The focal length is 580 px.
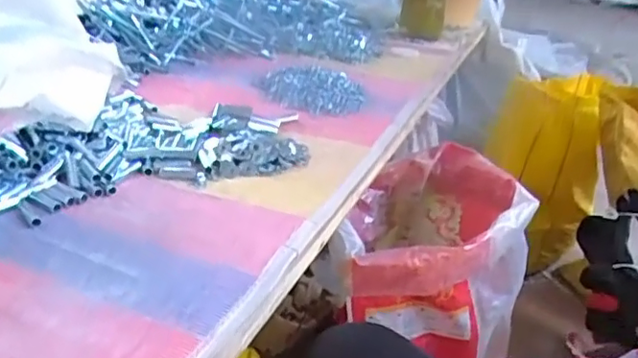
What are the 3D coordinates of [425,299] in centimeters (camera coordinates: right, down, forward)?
(15.0, 17.1, 81.4)

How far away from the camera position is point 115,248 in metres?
0.531

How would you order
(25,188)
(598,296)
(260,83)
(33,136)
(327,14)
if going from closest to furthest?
1. (25,188)
2. (33,136)
3. (598,296)
4. (260,83)
5. (327,14)

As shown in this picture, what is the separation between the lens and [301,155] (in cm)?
72.1

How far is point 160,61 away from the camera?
1013 millimetres

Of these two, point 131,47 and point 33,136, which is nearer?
point 33,136

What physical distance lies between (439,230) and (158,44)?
60.1cm

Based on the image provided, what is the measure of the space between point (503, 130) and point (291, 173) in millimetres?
694

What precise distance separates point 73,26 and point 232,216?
1.491ft

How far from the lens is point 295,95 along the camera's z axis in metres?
0.879

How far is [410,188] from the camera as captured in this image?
96.2cm

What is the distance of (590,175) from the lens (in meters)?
1.370

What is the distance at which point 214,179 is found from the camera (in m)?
0.667

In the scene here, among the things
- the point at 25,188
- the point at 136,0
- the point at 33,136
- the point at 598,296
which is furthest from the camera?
the point at 136,0

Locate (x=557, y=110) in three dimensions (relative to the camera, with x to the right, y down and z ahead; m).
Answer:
(0.495, -0.141, 1.208)

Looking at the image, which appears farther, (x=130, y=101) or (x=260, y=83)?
(x=260, y=83)

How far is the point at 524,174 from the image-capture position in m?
1.374

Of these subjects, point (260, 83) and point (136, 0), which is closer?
point (260, 83)

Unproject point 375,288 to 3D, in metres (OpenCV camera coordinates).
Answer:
(0.077, 0.149, 0.781)

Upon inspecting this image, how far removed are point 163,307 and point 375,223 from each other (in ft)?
1.828

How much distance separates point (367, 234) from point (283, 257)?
451mm

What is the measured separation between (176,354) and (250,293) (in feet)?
0.283

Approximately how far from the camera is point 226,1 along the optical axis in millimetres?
1147
